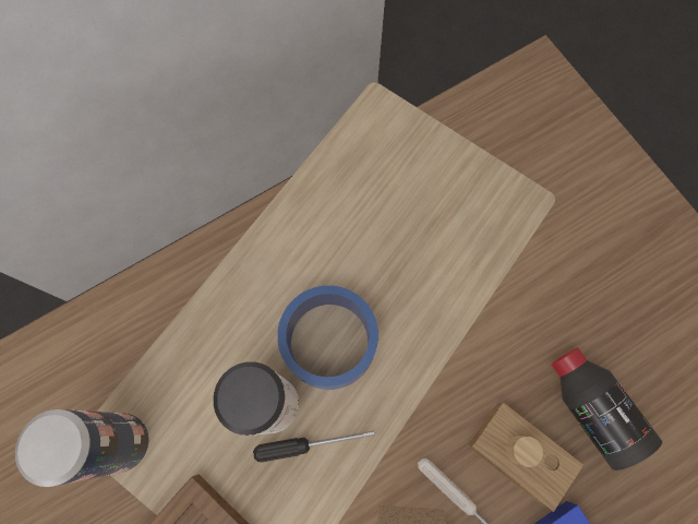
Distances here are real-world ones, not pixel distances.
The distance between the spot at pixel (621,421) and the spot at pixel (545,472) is 79 mm.
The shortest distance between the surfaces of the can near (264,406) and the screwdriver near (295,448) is 7 mm.
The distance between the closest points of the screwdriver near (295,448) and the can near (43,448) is 99 mm.
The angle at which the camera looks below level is 74 degrees.
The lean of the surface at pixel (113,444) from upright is 0 degrees.
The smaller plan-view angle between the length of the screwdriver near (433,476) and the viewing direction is 48 degrees.
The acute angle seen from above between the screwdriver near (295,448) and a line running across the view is 10 degrees.
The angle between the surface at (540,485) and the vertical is 90 degrees.
